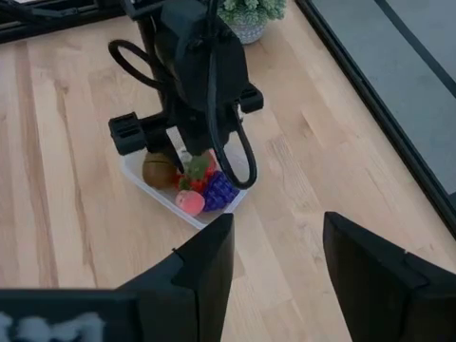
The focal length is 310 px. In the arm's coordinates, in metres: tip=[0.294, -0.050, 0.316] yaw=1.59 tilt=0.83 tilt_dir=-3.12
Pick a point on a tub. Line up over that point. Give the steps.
Tub: pixel (192, 194)
Where the gripper would land: (255, 299)
Gap right in the picture ≈ -0.086 m
Gap up in the picture ≈ 0.127 m
Picture right, in the arm's axes = (cos(yaw), sin(yaw)) = (cos(1.59), sin(1.59)) = (-0.019, 1.000)
Picture up, in the arm's axes = (-sin(yaw), cos(yaw)) = (-1.000, -0.019)
Move = gap right · picture right + gap up · picture up = -0.086 · (-0.019, 1.000) + 0.127 · (-1.000, -0.019) = (-0.125, -0.088) m
New position = tip + move = (0.294, -0.050) + (-0.125, -0.088) = (0.169, -0.138) m
Length of the move = √((-0.125)² + (-0.088)²) = 0.153 m
Lined up before the move (within 0.02 m)? 0.153 ≥ 0.02, so no
